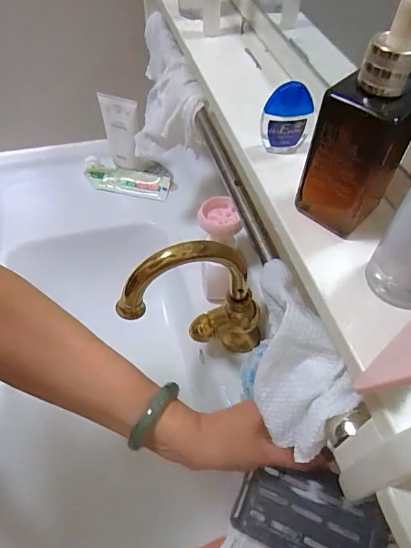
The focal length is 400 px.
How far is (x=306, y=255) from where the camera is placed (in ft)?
0.86

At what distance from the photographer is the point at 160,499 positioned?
0.50 meters

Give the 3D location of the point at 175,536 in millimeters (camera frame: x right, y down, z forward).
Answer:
(-36, 313, 479)

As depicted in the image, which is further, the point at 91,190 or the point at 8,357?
the point at 91,190

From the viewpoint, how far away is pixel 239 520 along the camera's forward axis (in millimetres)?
364

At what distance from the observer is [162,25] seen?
601 mm

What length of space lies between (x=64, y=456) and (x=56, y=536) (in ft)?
0.29

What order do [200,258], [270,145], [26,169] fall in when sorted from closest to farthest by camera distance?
1. [270,145]
2. [200,258]
3. [26,169]

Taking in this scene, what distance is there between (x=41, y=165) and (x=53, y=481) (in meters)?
0.58

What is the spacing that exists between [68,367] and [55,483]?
26.2 centimetres

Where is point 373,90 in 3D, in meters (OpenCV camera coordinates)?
(0.087, -0.095, 0.208)

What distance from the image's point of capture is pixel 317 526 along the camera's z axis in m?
0.36

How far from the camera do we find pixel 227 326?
1.847 ft

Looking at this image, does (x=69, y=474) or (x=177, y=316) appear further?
(x=177, y=316)

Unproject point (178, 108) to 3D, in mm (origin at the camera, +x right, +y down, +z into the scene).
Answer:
(-35, -209, 507)

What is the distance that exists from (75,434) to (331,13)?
76.1 cm

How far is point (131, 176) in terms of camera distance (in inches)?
31.72

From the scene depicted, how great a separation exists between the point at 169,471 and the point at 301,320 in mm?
343

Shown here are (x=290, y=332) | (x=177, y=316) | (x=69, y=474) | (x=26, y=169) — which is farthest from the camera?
(x=26, y=169)

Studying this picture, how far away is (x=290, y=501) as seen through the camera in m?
0.37

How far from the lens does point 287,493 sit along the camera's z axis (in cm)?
37.5

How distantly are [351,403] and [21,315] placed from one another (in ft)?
0.84
